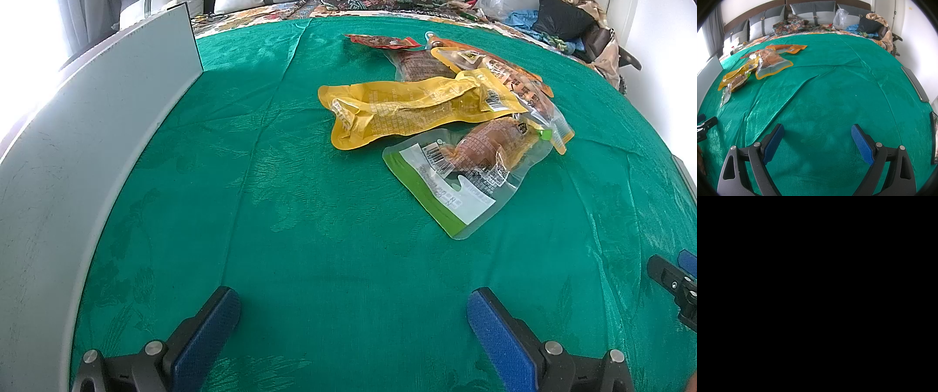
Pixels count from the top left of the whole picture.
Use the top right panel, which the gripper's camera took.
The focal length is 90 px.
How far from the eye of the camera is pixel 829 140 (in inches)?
4.28

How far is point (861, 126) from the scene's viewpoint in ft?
0.385

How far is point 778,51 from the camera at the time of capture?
0.863ft

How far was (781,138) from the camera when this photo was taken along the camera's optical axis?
10.3cm

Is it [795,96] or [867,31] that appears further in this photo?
[867,31]

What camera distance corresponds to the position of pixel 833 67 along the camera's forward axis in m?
0.201

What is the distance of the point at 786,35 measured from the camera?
0.709m

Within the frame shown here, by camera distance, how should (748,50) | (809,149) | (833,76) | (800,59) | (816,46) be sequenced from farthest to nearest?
(748,50) → (816,46) → (800,59) → (833,76) → (809,149)

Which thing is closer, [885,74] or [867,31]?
[885,74]

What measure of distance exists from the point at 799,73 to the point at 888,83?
0.210 meters

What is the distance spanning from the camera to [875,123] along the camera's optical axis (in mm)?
118

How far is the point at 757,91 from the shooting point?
0.162 meters

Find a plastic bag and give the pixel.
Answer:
[840, 18]

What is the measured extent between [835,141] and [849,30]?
1.214 m

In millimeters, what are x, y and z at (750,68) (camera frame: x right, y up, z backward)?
(-176, 85, -192)

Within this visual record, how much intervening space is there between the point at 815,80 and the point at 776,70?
0.101 m

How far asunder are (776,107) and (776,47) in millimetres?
252

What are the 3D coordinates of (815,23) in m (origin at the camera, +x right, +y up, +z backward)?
(-0.007, 0.937, -0.848)
